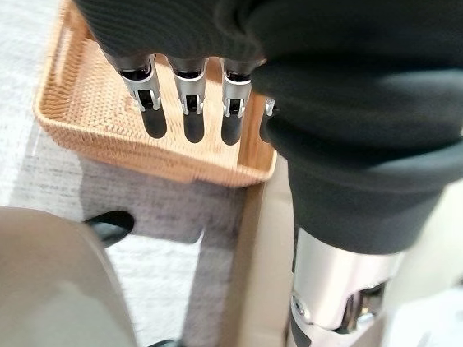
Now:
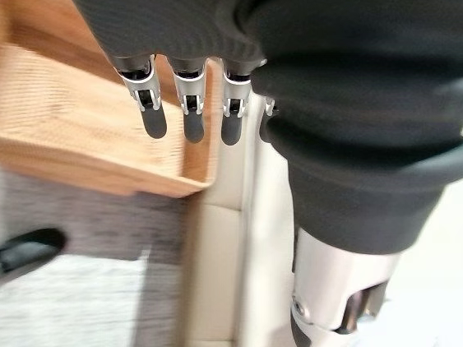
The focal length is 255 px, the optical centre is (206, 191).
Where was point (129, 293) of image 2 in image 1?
[185, 274]
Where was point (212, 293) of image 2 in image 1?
[267, 287]
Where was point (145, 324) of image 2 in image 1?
[198, 304]
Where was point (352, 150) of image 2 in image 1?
on the gripper
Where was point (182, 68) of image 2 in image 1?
on the gripper
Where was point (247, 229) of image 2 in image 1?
hidden
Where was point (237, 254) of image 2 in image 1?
hidden
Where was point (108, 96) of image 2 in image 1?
[172, 88]
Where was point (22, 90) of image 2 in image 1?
[99, 85]
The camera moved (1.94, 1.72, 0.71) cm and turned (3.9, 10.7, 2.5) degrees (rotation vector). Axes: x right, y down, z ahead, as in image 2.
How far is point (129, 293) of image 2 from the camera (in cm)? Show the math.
In image 1: (185, 274)
Lens distortion: small
With the camera's turn undone = (185, 274) rotated by (-3.9, -10.7, -2.5) degrees = (139, 299)
Parallax in x = 139 - 129 = 10 px
Pixels from centre = 139 - 206 = -67 px
Depth = (focal length * move right - pixels from centre * move ahead) / parallax = (255 * 1.94 - (-67) * 0.71) / 10 = (494.7 - (-47.57)) / 10 = 542.27 / 10 = 54.2 cm
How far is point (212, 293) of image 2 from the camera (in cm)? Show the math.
In image 1: (267, 287)
Lens distortion: small
With the camera's turn undone = (267, 287) rotated by (-3.9, -10.7, -2.5) degrees = (224, 303)
Parallax in x = 224 - 212 = 12 px
Pixels from centre = 224 - 206 = 18 px
Depth = (focal length * move right - pixels from centre * move ahead) / parallax = (255 * 1.94 - 18 * 0.71) / 12 = (494.7 - 12.78) / 12 = 481.92 / 12 = 40.2 cm
